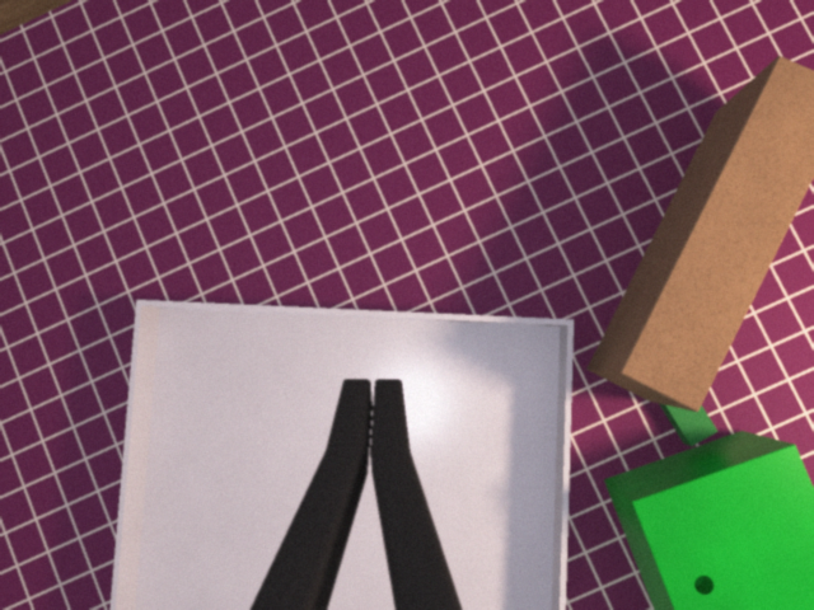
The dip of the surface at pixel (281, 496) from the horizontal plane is 0°.
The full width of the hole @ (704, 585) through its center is 1.1 centimeters.
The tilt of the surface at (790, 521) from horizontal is 0°.
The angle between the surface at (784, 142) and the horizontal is 0°.
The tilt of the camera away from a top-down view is 6°.
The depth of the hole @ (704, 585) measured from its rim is 1.4 centimeters.
